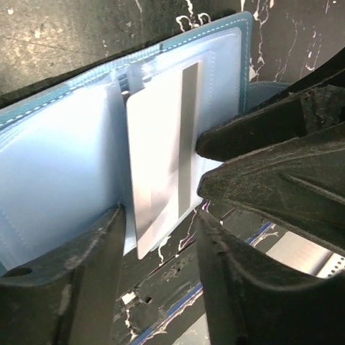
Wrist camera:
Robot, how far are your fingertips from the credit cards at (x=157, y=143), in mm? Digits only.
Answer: 34
